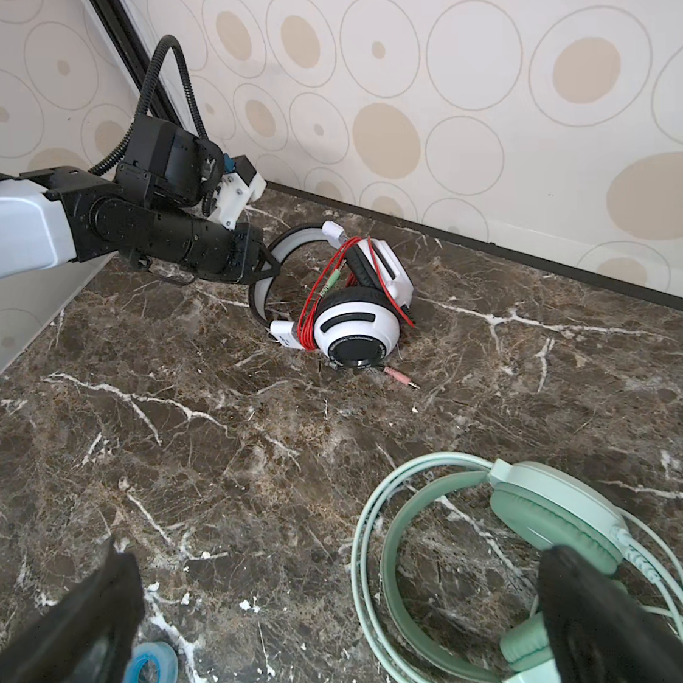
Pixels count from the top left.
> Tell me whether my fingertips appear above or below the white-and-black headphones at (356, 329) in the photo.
Below
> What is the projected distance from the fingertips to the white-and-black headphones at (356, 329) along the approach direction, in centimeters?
32.8 centimeters
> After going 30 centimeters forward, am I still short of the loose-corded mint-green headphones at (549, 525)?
No
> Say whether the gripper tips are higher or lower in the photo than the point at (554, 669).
Higher
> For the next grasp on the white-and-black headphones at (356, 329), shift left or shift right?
Right
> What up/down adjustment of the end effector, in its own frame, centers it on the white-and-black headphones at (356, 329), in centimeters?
Down: 10.3 centimeters
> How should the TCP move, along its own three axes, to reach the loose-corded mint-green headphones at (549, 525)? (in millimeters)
Right: 158 millimeters; down: 170 millimeters; forward: 151 millimeters
